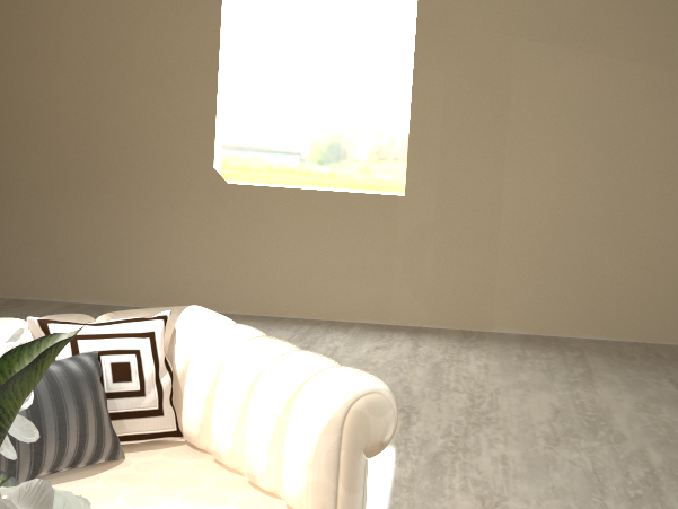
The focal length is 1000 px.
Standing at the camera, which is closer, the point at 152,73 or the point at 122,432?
the point at 122,432

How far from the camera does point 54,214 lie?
15.7 ft

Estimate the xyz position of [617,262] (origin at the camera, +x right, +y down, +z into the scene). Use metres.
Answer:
(1.29, 0.04, 4.55)

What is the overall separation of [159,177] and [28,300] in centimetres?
84

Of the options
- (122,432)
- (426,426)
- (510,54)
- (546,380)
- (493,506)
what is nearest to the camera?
(122,432)

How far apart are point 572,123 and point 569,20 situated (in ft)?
1.53

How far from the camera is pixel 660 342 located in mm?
4572

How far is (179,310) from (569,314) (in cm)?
301

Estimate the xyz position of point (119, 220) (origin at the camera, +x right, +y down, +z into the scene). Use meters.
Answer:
(-1.02, -0.16, 4.76)

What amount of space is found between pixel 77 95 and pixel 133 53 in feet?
1.07

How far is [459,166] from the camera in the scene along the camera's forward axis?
15.0 ft

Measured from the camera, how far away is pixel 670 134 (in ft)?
14.6

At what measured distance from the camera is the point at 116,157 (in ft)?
15.5

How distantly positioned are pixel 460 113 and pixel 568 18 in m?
0.65

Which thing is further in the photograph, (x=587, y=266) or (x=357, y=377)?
(x=587, y=266)

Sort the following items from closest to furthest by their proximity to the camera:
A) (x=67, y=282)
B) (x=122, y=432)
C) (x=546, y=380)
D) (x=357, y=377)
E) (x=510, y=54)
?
(x=357, y=377), (x=122, y=432), (x=546, y=380), (x=510, y=54), (x=67, y=282)

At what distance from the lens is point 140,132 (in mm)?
4694

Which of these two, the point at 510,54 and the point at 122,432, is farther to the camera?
the point at 510,54

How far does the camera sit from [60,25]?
467cm

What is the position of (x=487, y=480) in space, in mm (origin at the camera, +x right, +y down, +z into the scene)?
(399, 602, 2675)

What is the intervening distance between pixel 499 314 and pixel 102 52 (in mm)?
2198

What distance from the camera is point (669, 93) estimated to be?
443 centimetres

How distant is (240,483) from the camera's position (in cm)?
161
